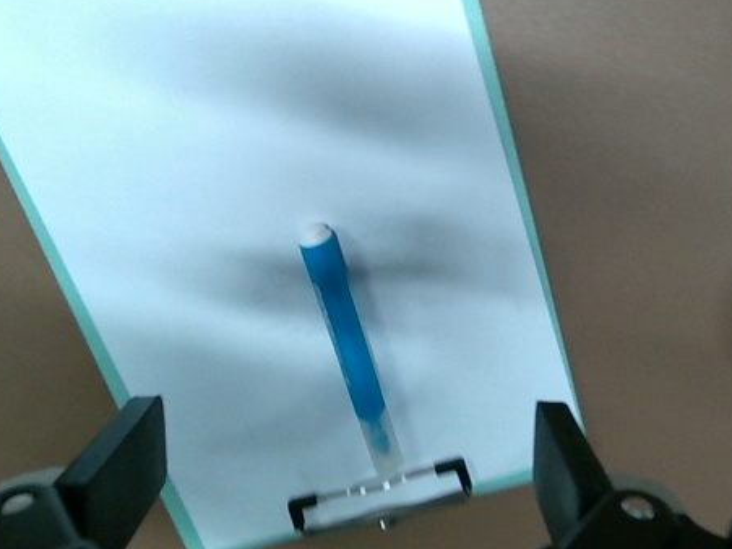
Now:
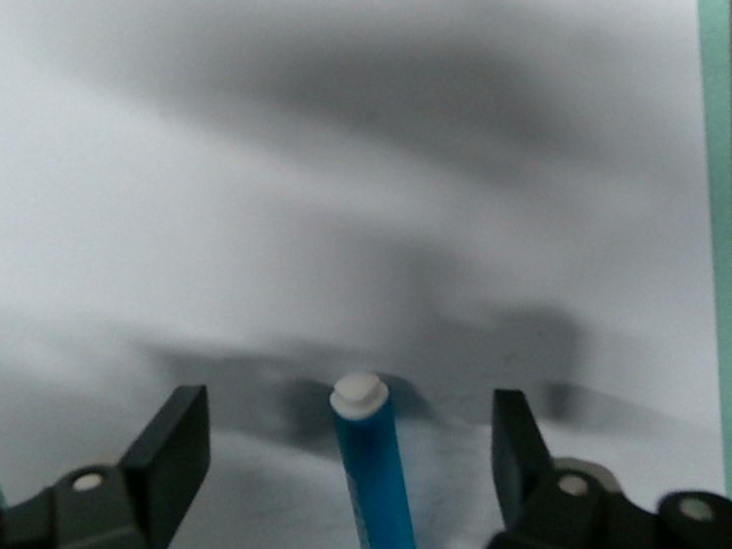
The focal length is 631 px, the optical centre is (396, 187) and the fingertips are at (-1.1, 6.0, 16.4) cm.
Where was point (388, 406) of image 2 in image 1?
[334, 240]
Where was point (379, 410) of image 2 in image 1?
[327, 241]
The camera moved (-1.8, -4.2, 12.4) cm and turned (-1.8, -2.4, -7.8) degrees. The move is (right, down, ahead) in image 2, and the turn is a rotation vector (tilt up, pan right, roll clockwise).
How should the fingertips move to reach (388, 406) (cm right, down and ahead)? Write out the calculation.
Same point in image 1: (334, 240)
Lens distortion: small
Without the rotation = (334, 240) rotated by (1.8, 2.4, 7.8) degrees = (355, 213)
Disparity in y = 213 - 406 = -193 px
Pixels from centre = 213 - 187 = 26 px
Depth = (focal length × move down - pixels from centre × move ahead) / disparity = (631 × (-4.2) - 26 × 12.4) / (-193) = (-2650.2 - 322.4) / (-193) = -2972.6 / (-193) = 15.4 cm
Right of the camera = (x - centre x) × depth / focal length = (388 - 396) × 15.4 / 631 = -0.2 cm
Down from the camera = (y - centre y) × depth / focal length = (406 - 187) × 15.4 / 631 = 5.3 cm
Offset = (right, down, depth) - fingertips = (-0.2, 5.3, 15.4) - (-1.1, 6.0, 16.4) = (0.9, -0.7, -1.0) cm
Between the fingers? yes
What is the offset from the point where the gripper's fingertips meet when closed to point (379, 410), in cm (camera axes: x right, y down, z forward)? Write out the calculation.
Same point in image 1: (327, 241)
Lens distortion: small
Without the rotation = (327, 241) rotated by (1.8, 2.4, 7.8) degrees = (348, 213)
Disparity in y = 213 - 410 = -197 px
Pixels from centre = 213 - 187 = 26 px
Depth = (focal length × move down - pixels from centre × move ahead) / disparity = (631 × (-4.2) - 26 × 12.4) / (-197) = (-2650.2 - 322.4) / (-197) = -2972.6 / (-197) = 15.1 cm
Right of the camera = (x - centre x) × depth / focal length = (379 - 396) × 15.1 / 631 = -0.4 cm
Down from the camera = (y - centre y) × depth / focal length = (410 - 187) × 15.1 / 631 = 5.3 cm
Offset = (right, down, depth) - fingertips = (-0.4, 5.3, 15.1) - (-1.1, 6.0, 16.4) = (0.7, -0.7, -1.3) cm
Between the fingers? yes
